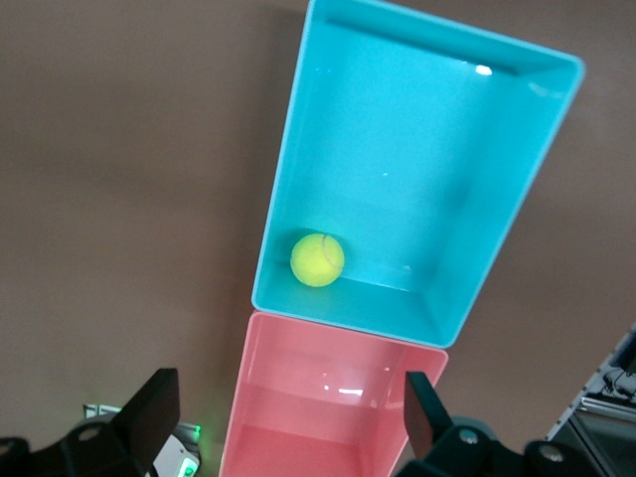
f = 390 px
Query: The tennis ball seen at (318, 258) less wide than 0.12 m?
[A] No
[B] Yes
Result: [B] Yes
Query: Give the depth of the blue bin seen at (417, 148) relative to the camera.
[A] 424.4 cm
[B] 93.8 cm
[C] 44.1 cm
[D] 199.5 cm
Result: [C] 44.1 cm
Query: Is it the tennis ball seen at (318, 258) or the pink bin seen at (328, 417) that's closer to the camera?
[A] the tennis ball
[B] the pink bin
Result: [A] the tennis ball
